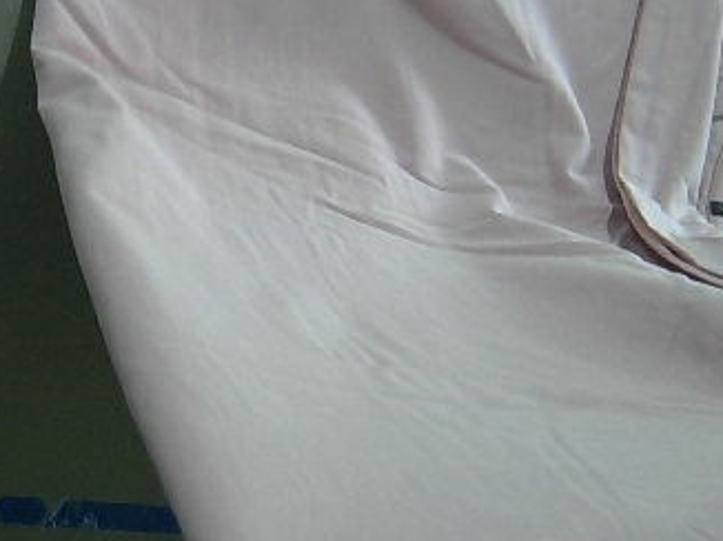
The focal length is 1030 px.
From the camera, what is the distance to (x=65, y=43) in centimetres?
36.5

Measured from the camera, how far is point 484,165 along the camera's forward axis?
435 millimetres

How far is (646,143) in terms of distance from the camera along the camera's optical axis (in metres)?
0.468

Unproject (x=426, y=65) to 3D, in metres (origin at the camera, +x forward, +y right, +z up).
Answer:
(0.428, 0.027, 0.084)

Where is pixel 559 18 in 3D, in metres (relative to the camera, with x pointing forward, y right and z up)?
(0.458, 0.085, 0.109)

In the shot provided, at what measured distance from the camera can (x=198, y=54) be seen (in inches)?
15.25

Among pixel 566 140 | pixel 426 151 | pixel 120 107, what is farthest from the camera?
pixel 566 140

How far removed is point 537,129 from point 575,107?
21 mm

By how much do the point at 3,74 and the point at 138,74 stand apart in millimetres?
49

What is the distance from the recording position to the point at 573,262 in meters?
0.434

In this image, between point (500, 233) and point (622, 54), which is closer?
point (500, 233)

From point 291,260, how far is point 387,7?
11.4cm

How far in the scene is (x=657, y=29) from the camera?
0.475 metres

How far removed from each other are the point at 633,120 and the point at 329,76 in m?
0.142

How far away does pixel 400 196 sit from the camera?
416 mm

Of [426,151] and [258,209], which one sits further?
[426,151]

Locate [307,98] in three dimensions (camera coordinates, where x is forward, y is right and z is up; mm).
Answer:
(404, -21, 68)

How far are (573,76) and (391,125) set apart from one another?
0.092 meters

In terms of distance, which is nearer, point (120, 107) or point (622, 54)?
point (120, 107)

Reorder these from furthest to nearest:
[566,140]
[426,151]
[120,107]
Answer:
[566,140]
[426,151]
[120,107]

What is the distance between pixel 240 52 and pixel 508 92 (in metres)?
0.118

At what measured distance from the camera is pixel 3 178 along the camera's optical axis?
36.0 centimetres

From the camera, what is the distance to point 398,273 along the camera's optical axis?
1.345 ft
